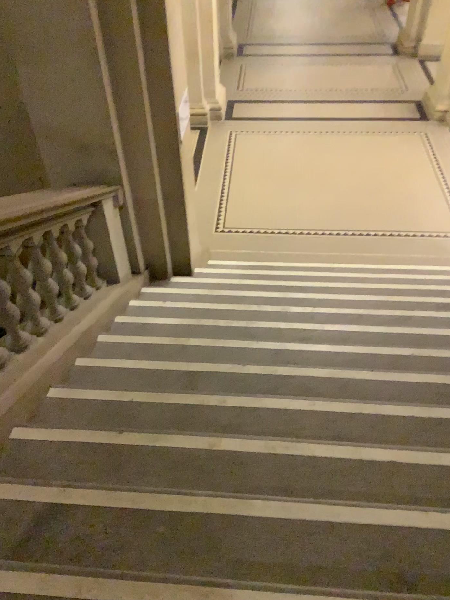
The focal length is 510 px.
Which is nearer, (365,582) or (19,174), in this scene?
(365,582)

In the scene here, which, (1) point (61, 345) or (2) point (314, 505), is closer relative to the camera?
(2) point (314, 505)

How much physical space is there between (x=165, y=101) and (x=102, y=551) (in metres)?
2.87

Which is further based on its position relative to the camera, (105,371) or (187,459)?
(105,371)

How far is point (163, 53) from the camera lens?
10.8 feet

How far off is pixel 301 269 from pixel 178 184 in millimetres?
1422

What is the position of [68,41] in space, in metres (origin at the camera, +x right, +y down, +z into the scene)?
(-0.90, -1.49, 2.94)

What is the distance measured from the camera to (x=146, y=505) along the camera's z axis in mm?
1665

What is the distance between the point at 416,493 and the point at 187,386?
46.1 inches

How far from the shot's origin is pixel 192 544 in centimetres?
157

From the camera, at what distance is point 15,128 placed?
11.4 feet

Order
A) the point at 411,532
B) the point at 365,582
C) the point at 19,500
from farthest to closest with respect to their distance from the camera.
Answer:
the point at 19,500, the point at 411,532, the point at 365,582

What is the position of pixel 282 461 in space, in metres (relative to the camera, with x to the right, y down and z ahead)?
(0.22, 0.61, 1.94)

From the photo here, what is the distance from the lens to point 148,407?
7.69 ft

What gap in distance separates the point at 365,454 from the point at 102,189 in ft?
7.22

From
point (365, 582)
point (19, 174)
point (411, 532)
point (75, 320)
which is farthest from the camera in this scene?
point (19, 174)

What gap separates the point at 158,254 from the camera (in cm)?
427

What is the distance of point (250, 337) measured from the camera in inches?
126

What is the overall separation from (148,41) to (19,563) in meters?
2.93

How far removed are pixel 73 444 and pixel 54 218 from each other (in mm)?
1275

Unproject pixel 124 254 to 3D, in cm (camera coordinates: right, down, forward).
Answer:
(-76, -34, 388)

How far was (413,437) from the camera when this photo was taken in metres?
2.12

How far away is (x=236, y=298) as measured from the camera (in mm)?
3934
